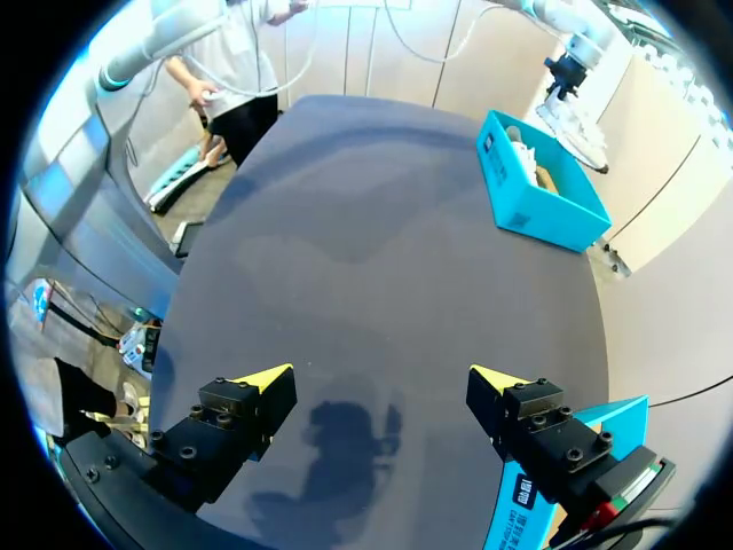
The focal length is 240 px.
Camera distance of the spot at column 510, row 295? approximately 41.7 cm
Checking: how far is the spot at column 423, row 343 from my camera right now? approximately 36.3 cm
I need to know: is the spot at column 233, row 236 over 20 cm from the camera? yes
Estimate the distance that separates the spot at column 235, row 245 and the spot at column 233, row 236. approximately 2.5 cm
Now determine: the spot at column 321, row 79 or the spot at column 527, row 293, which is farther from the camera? the spot at column 321, row 79
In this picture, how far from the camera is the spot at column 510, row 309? approximately 40.3 cm
